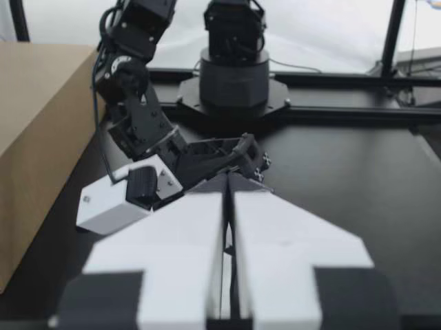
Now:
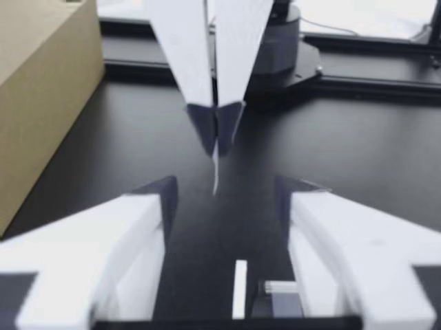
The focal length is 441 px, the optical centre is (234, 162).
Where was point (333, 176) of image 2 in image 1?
[304, 186]
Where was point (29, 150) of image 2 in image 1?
[51, 176]
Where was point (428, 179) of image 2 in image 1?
[383, 183]
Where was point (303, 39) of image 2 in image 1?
[273, 77]
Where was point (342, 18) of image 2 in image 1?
[307, 59]
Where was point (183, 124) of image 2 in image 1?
hidden
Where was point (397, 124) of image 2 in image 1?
[357, 142]
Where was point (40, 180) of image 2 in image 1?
[59, 202]
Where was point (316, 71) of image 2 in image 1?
[285, 103]
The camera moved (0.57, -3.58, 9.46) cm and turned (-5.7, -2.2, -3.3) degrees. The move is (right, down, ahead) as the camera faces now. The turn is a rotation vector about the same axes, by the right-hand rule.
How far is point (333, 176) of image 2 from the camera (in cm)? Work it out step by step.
Same point in image 1: (304, 186)
Lens distortion: small
Corrected for the turn = (304, 186) rotated by (5.7, 2.2, 3.3) degrees = (321, 147)
Disparity in y = 147 - 176 = -29 px
Pixels from centre = 147 - 162 = -15 px
Depth = (focal length * move down - pixels from centre * move ahead) / disparity = (441 * (-3.58) - (-15) * 9.46) / (-29) = (-1578.78 - (-141.9)) / (-29) = -1436.88 / (-29) = 49.5 cm
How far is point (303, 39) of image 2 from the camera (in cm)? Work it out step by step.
Same point in image 1: (273, 77)
Lens distortion: small
Corrected for the turn = (273, 77) rotated by (5.7, 2.2, 3.3) degrees = (298, 33)
Disparity in y = 33 - 39 = -6 px, too small to triangulate
Estimated depth ≈ 76.8 cm
